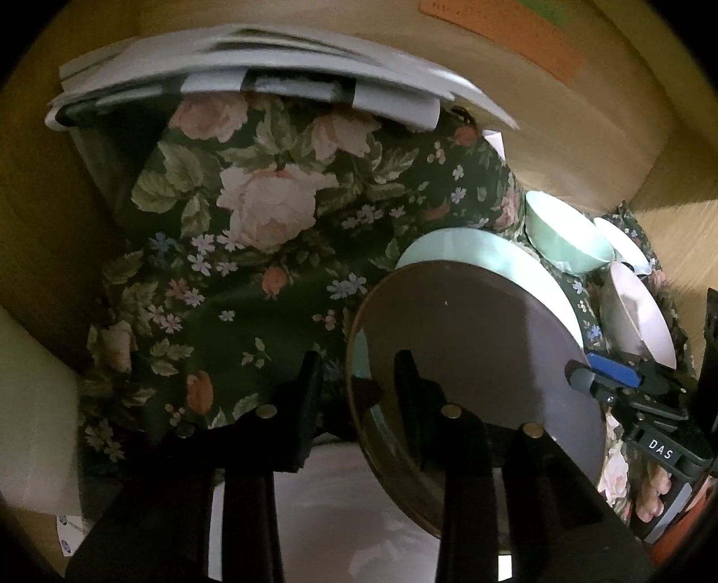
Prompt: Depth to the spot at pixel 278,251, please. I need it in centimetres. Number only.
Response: 16.1

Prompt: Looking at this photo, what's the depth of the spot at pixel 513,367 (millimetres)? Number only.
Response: 158

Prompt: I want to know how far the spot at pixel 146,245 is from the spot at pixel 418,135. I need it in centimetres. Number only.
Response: 16.6

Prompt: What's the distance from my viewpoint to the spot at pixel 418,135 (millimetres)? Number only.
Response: 136

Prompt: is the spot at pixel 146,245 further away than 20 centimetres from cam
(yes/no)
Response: no

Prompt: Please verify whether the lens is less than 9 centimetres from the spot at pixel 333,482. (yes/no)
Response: no

